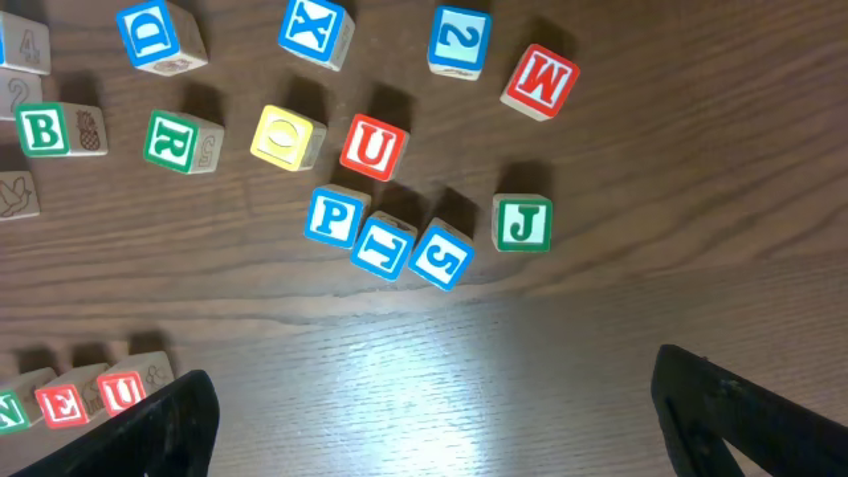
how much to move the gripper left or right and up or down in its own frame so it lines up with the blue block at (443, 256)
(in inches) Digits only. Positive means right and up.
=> (0.5, -1.7)
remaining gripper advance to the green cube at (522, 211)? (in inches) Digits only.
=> 6.1
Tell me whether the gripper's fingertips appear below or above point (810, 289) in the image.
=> below
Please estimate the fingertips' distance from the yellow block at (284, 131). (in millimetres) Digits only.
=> 191
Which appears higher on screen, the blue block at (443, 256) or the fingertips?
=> the blue block at (443, 256)
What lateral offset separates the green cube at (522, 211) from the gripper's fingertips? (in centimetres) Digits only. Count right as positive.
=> 5.7
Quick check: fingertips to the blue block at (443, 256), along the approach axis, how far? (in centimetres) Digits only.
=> 15.1
